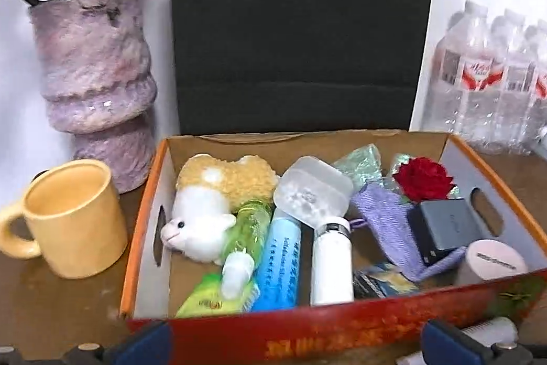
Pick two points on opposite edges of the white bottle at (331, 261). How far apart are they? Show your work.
Real span ≈ 2.8 cm
Opposite edges: (313, 261), (351, 261)
Span in the image = 351 − 313 = 38 px
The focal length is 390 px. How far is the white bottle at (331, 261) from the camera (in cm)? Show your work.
Depth = focal length × real span ÷ span in the image = 390 × 2.8 ÷ 38 = 28.7 cm
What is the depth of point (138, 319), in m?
0.217
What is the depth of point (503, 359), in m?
0.083
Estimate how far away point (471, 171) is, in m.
0.390
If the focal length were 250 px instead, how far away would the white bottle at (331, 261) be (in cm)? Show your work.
Depth = focal length × real span ÷ span in the image = 250 × 2.8 ÷ 38 = 18.4 cm
